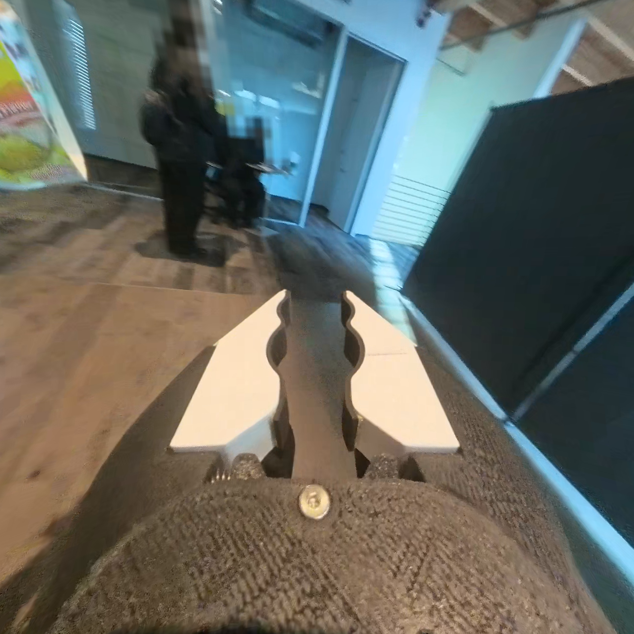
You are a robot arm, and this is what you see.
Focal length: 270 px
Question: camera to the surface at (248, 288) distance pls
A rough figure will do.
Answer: 226 centimetres

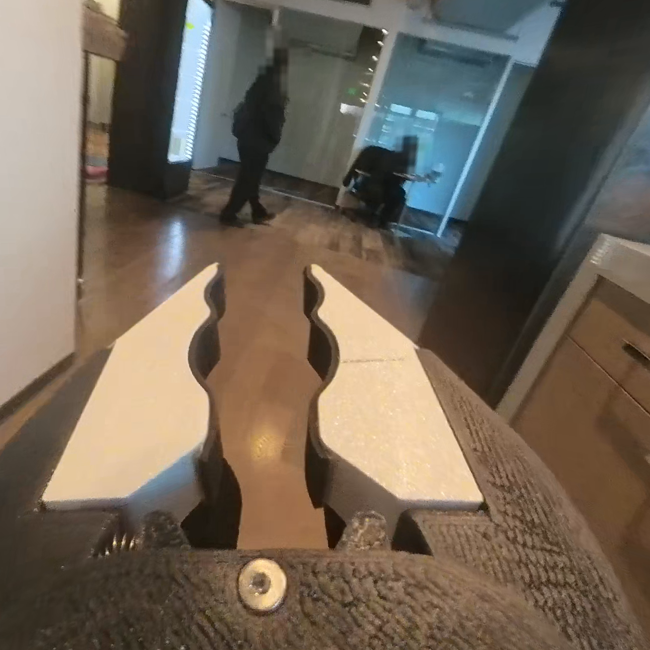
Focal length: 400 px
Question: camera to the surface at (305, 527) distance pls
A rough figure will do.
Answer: 135 centimetres

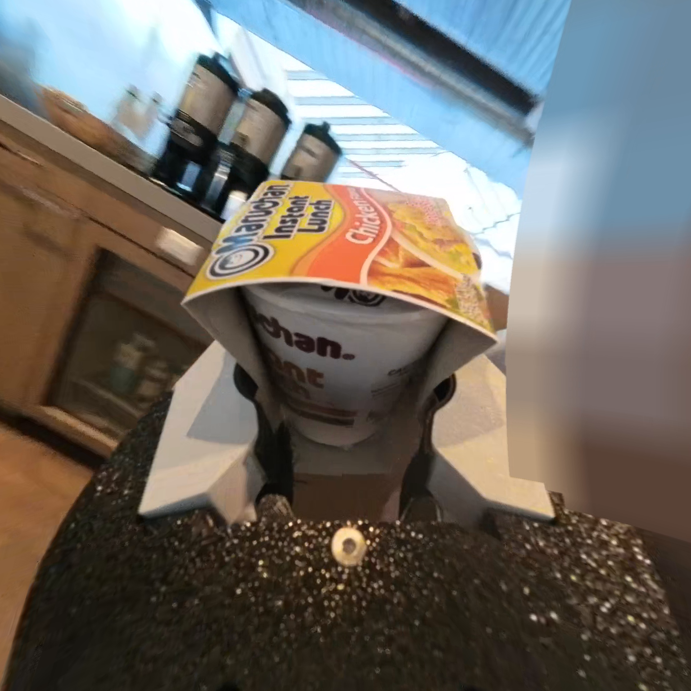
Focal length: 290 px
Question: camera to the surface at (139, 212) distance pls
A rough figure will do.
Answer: 94 centimetres

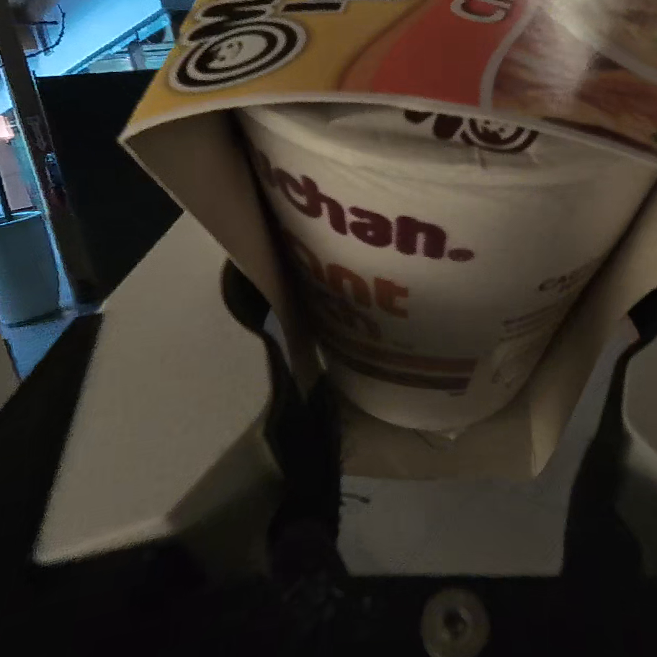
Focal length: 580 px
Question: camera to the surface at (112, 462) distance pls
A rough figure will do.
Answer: 8 centimetres

